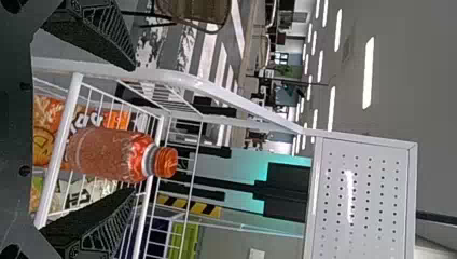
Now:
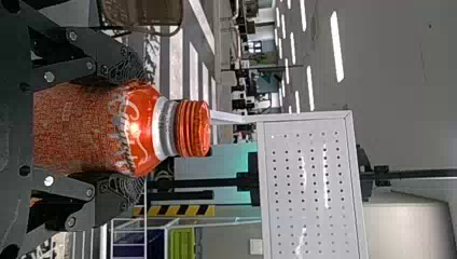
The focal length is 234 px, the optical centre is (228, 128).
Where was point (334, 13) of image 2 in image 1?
[372, 39]
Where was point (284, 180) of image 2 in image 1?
[335, 200]
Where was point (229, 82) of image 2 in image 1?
[250, 88]
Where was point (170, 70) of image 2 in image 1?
[200, 67]
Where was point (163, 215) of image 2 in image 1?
[169, 206]
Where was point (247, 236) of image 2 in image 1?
[248, 245]
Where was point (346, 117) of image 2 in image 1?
[411, 148]
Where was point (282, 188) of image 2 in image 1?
[333, 208]
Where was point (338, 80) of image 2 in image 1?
[364, 106]
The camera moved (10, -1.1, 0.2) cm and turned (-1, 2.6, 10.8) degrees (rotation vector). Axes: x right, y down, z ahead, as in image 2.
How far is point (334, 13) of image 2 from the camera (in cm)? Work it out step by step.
Same point in image 1: (372, 39)
Lens distortion: small
Corrected for the turn = (372, 39) rotated by (1, -2.6, -10.8) degrees = (340, 13)
Parallax in x = 340 − 334 = 6 px, too small to triangulate
Depth by eye ≈ 411.6 cm
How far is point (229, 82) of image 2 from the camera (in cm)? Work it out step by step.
Same point in image 1: (250, 88)
Lens distortion: small
Corrected for the turn = (250, 88) rotated by (1, -2.6, -10.8) degrees = (231, 81)
Parallax in x = 231 − 229 = 2 px, too small to triangulate
Depth by eye ≈ 793.5 cm
